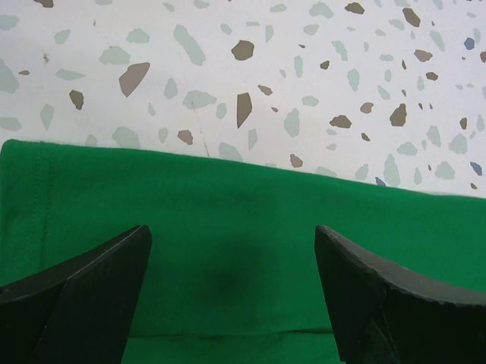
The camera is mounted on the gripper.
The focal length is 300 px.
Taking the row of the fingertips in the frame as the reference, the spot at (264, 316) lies below it.
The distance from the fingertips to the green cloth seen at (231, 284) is 5 cm.
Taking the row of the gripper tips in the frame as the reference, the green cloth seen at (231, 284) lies below it.
